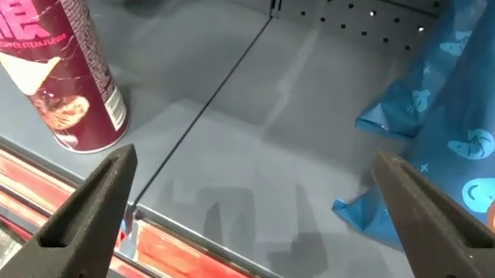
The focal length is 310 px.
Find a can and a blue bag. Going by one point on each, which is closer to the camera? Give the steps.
Can: pixel (36, 29), depth ~ 16.9 cm
Blue bag: pixel (393, 116), depth ~ 28.5 cm
Compare the depths: 16.9 < 28.5
Answer: can
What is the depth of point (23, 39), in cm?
17.2
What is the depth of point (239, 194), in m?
0.259
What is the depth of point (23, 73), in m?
0.194
